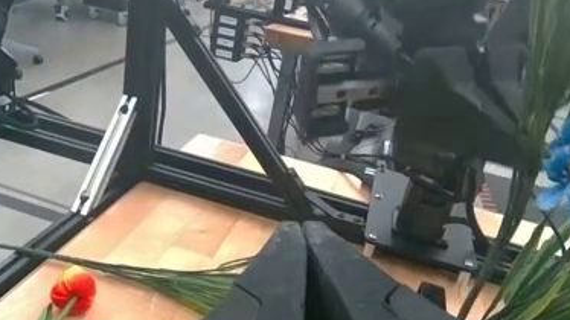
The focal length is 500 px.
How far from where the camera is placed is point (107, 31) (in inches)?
169.23

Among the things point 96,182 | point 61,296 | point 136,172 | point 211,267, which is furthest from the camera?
point 136,172

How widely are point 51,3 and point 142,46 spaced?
4426 mm

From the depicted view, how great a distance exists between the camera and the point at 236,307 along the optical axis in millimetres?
68

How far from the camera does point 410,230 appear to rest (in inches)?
22.52

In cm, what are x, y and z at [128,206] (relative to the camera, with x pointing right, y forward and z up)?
(-18.1, 56.2, -5.4)

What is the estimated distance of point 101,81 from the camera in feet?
10.462

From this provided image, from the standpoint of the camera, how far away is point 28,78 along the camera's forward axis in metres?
2.981

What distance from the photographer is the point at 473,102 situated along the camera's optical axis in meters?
0.266

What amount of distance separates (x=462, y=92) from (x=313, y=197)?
339 millimetres

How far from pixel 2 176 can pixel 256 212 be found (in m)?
1.829

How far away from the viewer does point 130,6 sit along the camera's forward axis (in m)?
0.539

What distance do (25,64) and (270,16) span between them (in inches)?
83.12

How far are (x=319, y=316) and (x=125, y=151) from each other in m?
0.536

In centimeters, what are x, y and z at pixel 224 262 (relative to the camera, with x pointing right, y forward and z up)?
(-6.2, 49.8, -10.4)

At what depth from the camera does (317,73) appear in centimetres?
27.0

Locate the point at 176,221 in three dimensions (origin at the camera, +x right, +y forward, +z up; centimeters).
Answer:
(-12.3, 55.0, -7.0)

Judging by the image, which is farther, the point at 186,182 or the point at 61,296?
the point at 186,182

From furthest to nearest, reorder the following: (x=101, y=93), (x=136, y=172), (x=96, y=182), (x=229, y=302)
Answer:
(x=101, y=93) > (x=136, y=172) > (x=96, y=182) > (x=229, y=302)

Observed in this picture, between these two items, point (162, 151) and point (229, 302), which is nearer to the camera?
point (229, 302)

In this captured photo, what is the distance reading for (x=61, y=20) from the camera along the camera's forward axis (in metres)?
4.332

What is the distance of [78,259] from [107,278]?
0.035m

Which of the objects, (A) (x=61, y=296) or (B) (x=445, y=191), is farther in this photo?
(B) (x=445, y=191)
